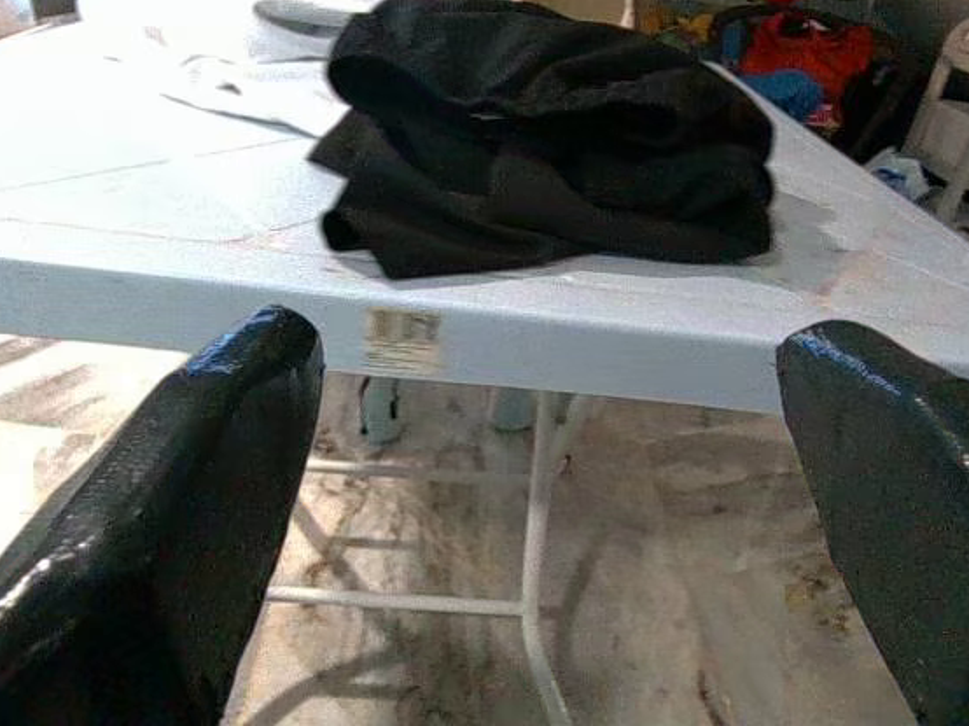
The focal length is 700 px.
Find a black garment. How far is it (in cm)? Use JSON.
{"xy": [550, 151], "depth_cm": 36.2}
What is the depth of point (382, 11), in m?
0.412
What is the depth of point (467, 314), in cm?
30.8
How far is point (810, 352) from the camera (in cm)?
9.5
